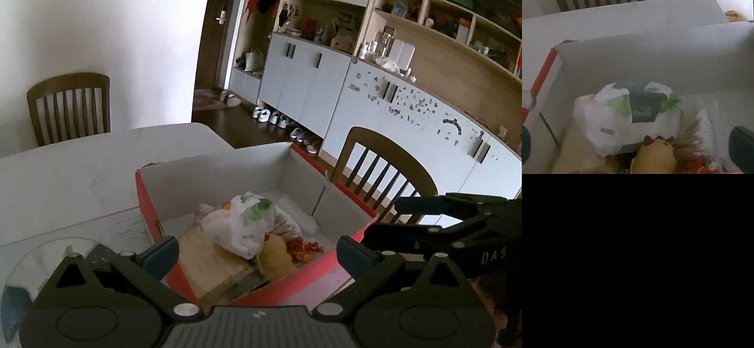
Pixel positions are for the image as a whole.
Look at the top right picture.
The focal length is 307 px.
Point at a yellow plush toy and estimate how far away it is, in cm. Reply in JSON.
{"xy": [656, 157], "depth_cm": 29.4}
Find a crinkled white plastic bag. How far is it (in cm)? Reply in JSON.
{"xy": [630, 114], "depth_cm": 30.0}
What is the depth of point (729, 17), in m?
1.467
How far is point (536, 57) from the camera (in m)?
0.616
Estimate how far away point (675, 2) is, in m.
0.687
